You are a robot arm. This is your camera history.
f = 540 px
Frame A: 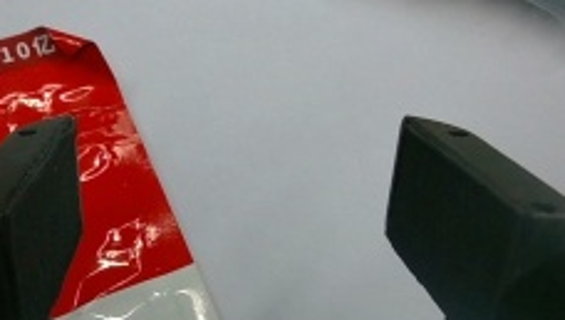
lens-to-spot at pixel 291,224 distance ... 0.18 meters
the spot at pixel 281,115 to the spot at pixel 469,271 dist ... 0.12 meters
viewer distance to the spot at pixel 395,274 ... 0.18 meters
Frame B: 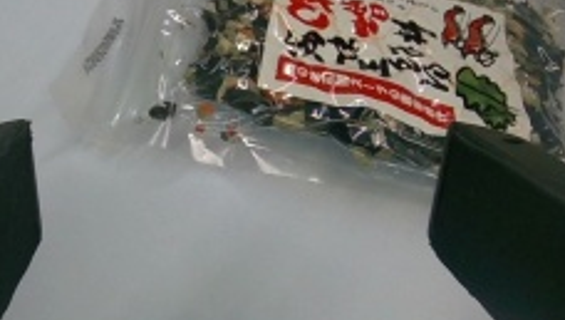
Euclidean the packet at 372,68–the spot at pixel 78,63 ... 0.13 meters
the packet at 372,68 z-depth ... 0.24 meters
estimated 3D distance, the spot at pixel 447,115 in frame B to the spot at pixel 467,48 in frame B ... 0.05 meters
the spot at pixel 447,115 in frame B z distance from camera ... 0.24 meters
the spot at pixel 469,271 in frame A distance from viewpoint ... 0.09 meters
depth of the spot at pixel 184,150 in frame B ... 0.21 meters
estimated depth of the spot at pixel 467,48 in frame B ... 0.27 meters
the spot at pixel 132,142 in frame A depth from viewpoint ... 0.18 meters
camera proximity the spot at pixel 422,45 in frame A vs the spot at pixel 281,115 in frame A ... the spot at pixel 281,115 in frame A
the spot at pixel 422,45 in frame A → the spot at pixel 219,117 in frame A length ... 0.10 meters
